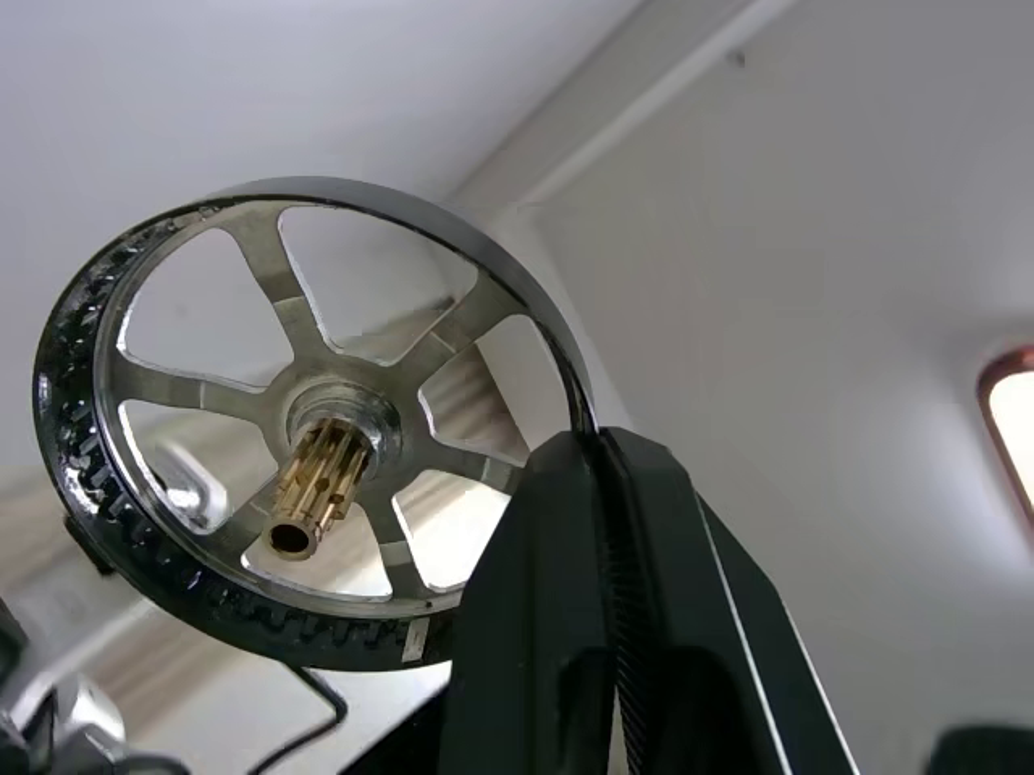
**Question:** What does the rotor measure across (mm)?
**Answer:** 12 mm.

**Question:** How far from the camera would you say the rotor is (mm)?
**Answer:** 111 mm.

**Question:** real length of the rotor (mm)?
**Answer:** 25 mm.

